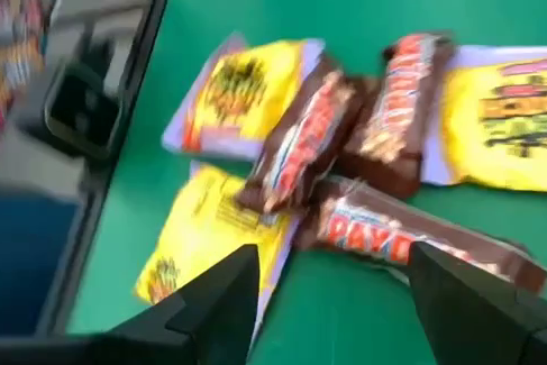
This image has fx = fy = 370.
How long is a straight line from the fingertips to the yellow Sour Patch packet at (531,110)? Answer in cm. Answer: about 12.5 cm
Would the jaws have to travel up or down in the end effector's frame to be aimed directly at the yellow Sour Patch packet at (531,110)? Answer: up
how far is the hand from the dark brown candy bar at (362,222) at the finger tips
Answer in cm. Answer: about 4.1 cm
